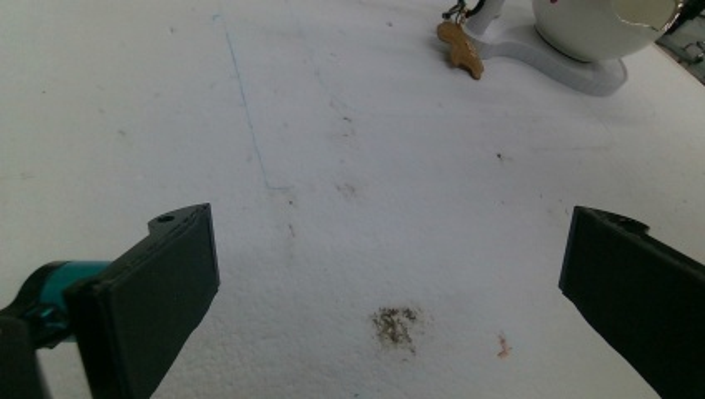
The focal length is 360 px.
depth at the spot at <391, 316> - 16.2 centimeters.
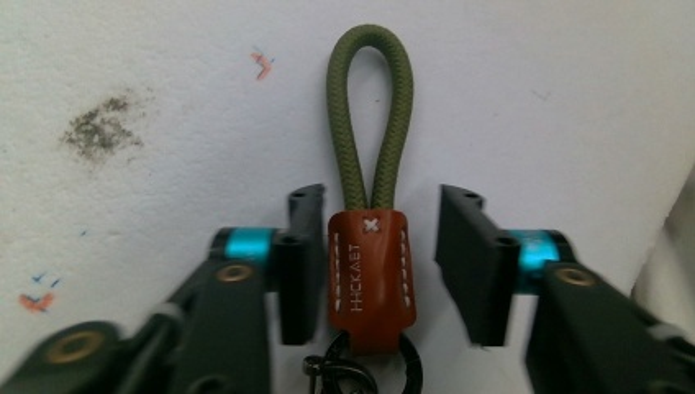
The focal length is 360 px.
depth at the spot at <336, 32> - 13.2 centimeters.
